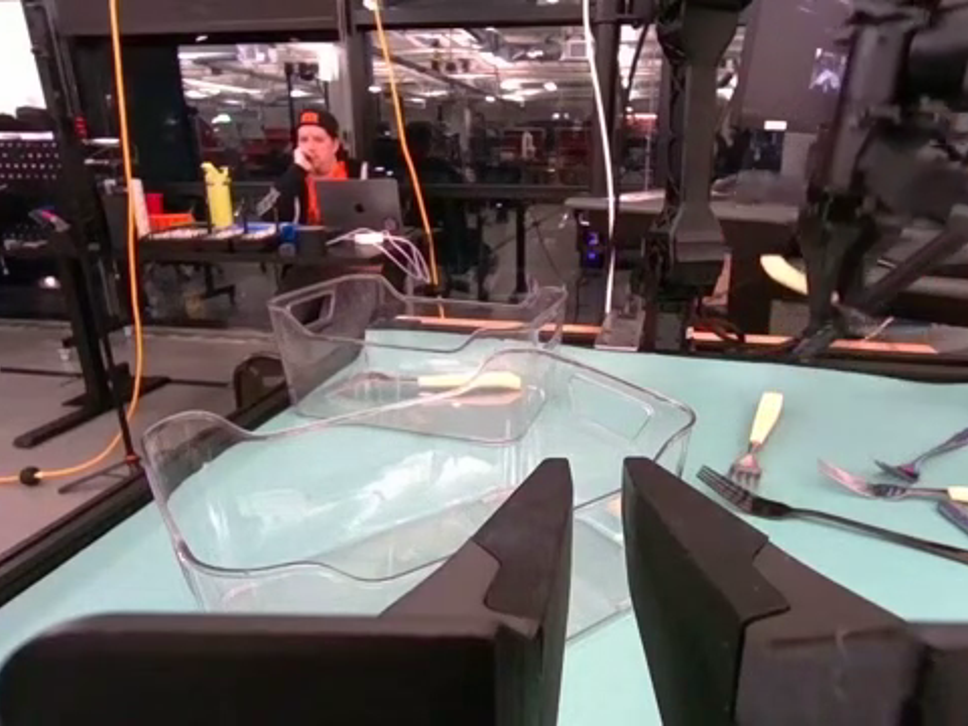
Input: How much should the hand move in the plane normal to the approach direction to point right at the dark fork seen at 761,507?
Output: 0.150 metres right, then 0.191 metres down.
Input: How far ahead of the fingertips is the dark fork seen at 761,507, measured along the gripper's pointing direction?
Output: Roughly 0.301 metres.
